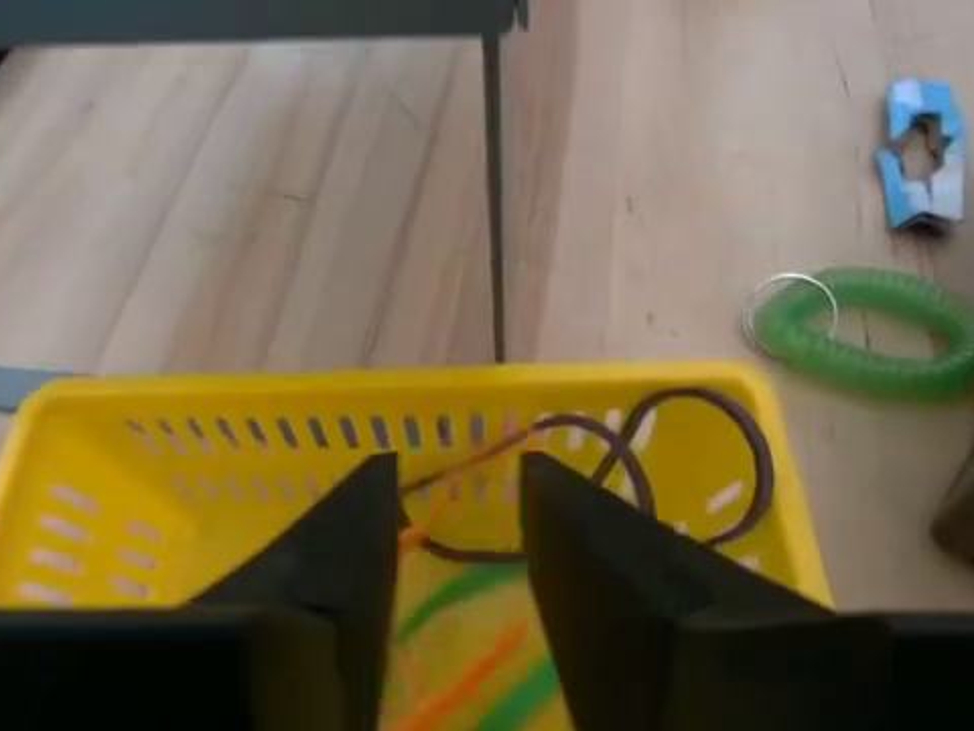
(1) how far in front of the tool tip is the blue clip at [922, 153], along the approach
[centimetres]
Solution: 13.0 cm
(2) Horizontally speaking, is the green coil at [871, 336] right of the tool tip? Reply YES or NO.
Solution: YES
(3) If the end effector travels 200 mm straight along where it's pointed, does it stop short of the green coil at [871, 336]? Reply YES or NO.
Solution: NO
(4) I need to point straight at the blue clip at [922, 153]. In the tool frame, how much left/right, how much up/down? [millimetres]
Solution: right by 160 mm, up by 50 mm
